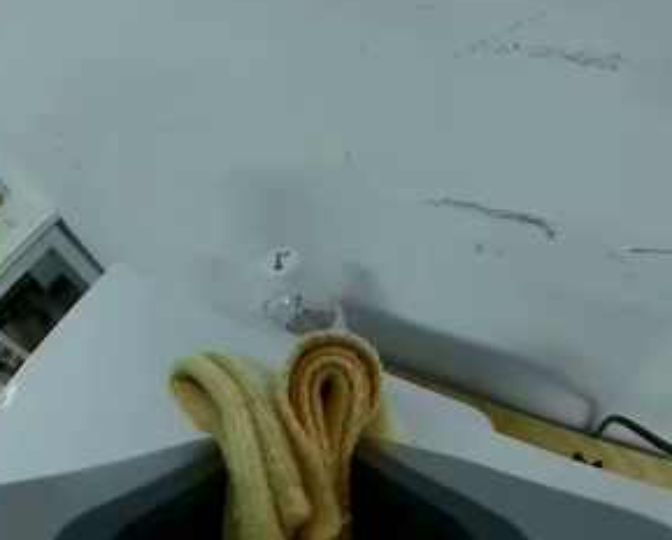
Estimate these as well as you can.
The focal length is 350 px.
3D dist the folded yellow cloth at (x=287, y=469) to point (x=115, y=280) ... 0.22 meters
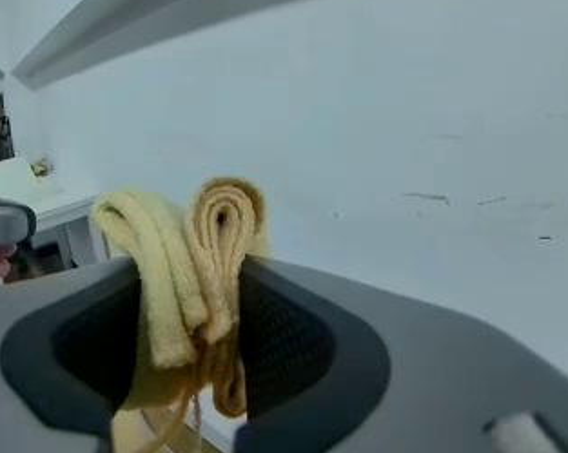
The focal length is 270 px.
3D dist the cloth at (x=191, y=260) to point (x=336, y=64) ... 0.45 meters
